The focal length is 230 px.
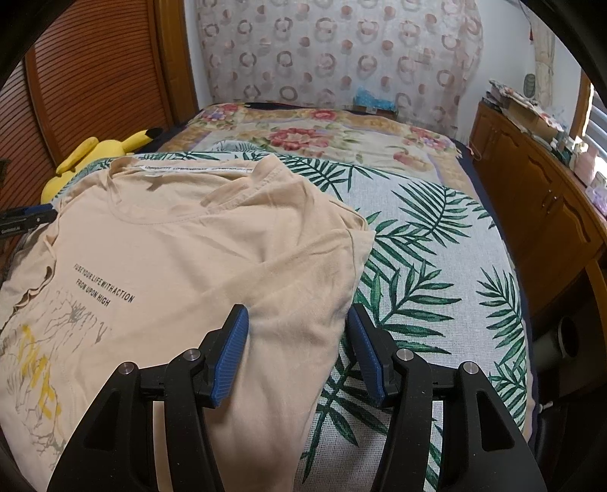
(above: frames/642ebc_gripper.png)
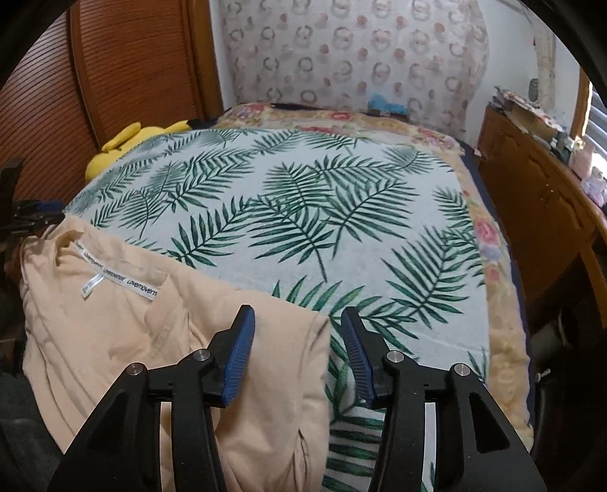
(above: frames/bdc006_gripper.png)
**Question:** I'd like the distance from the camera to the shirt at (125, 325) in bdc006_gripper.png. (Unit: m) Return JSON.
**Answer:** {"result_m": 0.143}

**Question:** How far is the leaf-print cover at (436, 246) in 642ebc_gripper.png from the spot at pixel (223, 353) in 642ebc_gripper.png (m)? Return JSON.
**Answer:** {"result_m": 0.159}

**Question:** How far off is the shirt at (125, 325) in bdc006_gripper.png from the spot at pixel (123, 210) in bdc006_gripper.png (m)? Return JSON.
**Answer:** {"result_m": 0.193}

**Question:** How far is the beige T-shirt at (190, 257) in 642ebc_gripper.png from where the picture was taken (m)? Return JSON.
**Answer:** {"result_m": 0.152}

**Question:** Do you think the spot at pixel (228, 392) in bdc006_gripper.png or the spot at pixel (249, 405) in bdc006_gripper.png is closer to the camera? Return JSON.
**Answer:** {"result": "spot at pixel (228, 392) in bdc006_gripper.png"}

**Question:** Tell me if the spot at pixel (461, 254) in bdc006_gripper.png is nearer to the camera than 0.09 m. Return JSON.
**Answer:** {"result": false}

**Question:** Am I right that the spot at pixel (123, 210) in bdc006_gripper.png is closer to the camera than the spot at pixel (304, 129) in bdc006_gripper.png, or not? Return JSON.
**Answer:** {"result": true}

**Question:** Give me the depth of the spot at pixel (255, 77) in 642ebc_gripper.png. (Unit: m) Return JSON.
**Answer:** {"result_m": 1.519}

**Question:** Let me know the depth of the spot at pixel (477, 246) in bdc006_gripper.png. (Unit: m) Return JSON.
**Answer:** {"result_m": 0.182}

